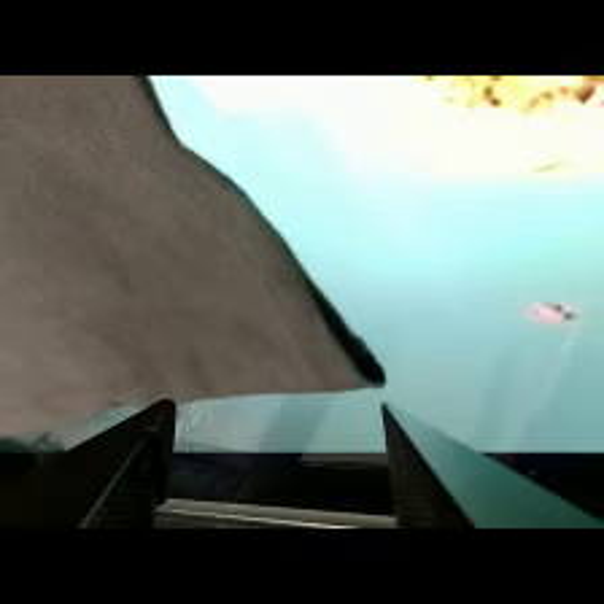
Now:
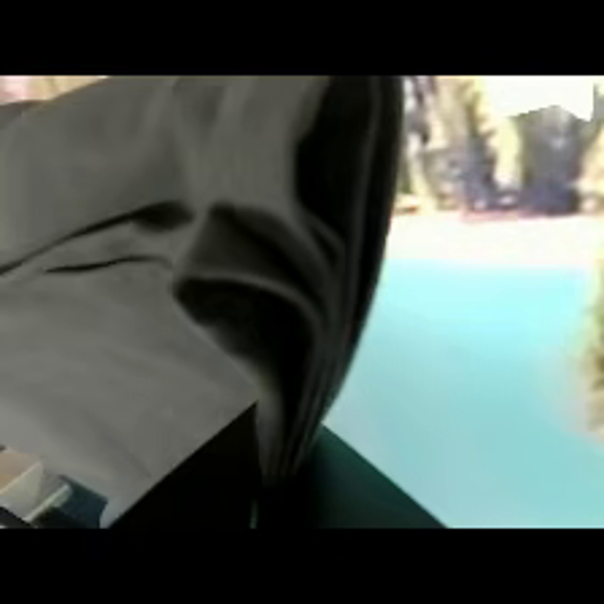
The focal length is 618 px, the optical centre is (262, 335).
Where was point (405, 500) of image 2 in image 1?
on the gripper
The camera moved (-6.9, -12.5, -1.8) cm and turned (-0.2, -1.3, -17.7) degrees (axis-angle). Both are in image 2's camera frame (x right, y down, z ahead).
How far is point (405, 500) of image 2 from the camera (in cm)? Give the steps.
Same point in image 1: it moves with the camera, so can't triangulate
Estimated depth ≈ 12.7 cm
